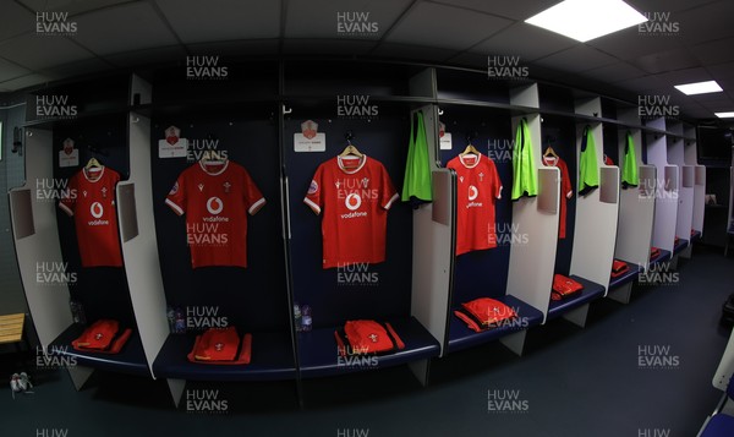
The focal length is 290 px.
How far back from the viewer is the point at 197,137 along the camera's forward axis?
2.06 m

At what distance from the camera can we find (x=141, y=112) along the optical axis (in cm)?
187

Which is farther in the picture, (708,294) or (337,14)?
(708,294)

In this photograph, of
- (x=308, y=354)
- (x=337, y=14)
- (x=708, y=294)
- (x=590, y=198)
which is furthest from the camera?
(x=708, y=294)

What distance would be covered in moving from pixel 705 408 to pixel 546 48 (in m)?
2.63

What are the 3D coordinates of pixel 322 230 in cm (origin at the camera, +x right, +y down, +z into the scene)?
(-32, 9, 209)

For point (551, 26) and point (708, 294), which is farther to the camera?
point (708, 294)

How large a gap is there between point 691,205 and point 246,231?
6482mm

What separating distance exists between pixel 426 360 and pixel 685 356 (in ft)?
7.47

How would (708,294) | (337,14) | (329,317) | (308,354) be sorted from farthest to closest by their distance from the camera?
(708,294), (329,317), (308,354), (337,14)

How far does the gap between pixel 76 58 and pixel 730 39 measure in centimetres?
433

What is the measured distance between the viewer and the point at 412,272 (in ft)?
7.64

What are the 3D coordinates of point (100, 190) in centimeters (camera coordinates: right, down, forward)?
(-194, -21, 211)

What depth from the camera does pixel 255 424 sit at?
1.83m

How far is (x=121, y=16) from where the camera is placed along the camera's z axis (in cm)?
141

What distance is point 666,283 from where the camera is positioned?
12.8ft

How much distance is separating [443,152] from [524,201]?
870 mm

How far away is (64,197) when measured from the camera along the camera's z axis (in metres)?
2.17

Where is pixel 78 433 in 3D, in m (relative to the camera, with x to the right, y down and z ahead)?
(-1.78, 1.33, 1.79)

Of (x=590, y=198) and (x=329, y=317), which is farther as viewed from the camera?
(x=590, y=198)

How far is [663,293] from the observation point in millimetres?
3586

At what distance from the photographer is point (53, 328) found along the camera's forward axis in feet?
7.00

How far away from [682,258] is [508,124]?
505cm
